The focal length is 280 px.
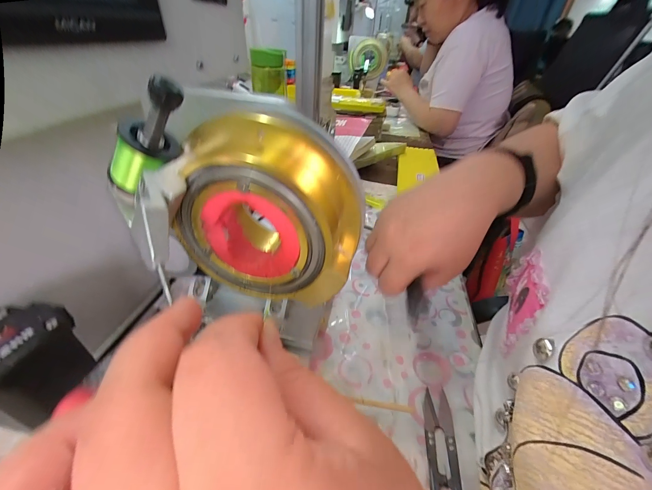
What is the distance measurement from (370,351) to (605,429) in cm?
16.7

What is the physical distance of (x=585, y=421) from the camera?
13.6 cm

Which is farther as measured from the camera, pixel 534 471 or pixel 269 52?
pixel 269 52

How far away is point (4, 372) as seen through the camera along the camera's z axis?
0.130 meters

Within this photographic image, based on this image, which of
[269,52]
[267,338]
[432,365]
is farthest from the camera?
[269,52]

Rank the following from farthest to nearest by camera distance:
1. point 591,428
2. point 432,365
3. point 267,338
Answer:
point 432,365, point 591,428, point 267,338

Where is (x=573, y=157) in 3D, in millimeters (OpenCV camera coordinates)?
(217, -77, 246)

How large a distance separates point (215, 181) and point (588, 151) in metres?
0.290

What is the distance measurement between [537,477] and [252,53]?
0.679 metres

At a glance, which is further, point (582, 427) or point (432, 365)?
point (432, 365)

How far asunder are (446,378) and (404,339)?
49 mm

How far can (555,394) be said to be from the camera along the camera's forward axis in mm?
146

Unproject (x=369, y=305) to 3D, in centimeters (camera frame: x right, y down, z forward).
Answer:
(4.7, 6.6, 30.8)

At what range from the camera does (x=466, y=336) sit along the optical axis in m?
0.294

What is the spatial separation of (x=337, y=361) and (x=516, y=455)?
14.5cm

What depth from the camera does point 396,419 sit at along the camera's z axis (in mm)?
228

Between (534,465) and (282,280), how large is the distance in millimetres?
158

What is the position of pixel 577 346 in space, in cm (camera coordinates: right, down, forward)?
(12.8, 5.2, 14.3)

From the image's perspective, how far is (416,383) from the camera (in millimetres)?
251

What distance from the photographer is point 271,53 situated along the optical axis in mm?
535

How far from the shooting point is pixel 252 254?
181mm

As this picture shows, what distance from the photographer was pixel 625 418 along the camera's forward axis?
5.06 inches

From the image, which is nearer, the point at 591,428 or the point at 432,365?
the point at 591,428
